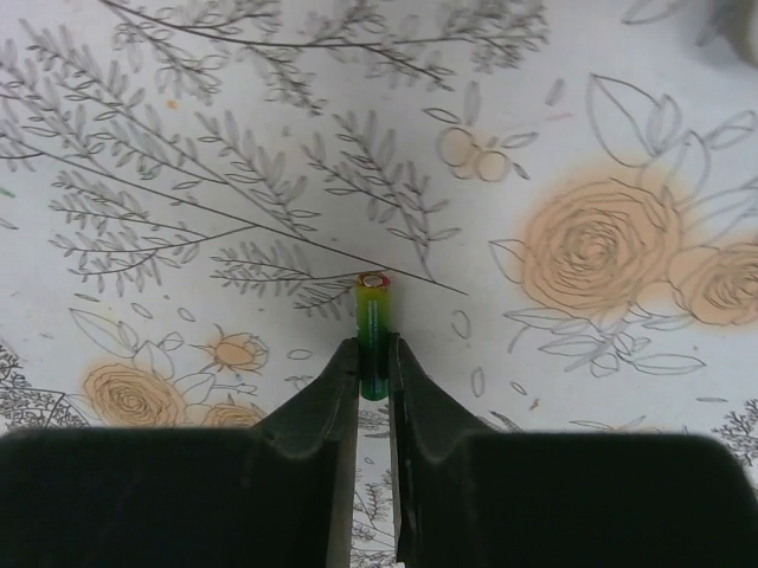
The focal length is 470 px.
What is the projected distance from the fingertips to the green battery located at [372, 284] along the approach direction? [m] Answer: 0.007
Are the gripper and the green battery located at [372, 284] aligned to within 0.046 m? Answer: Yep
